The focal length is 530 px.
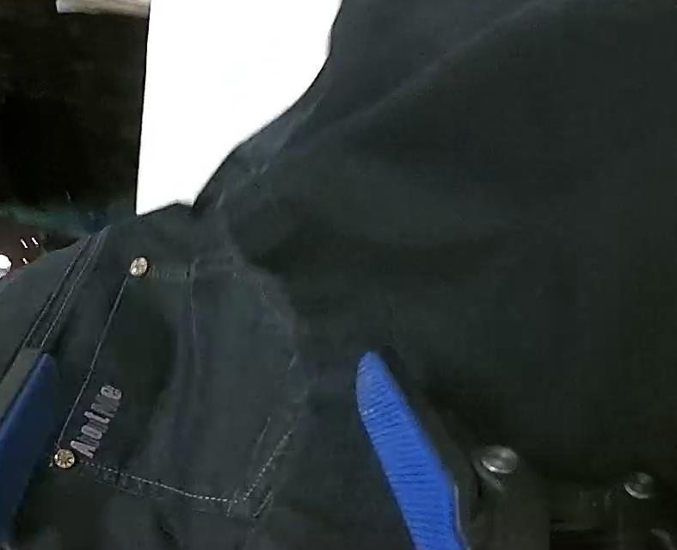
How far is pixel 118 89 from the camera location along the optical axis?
1148 mm

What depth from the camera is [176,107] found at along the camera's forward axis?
406 millimetres

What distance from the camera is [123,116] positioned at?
1.161 meters

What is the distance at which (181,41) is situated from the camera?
1.378 feet

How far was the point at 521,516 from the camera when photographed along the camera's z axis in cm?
7.4

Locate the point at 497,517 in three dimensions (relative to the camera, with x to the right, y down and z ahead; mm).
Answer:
(26, 37, 74)

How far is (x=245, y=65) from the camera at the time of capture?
316 millimetres

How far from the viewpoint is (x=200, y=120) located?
0.361 metres

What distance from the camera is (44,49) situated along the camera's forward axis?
1047 millimetres

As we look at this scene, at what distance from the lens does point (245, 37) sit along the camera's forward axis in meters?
0.321
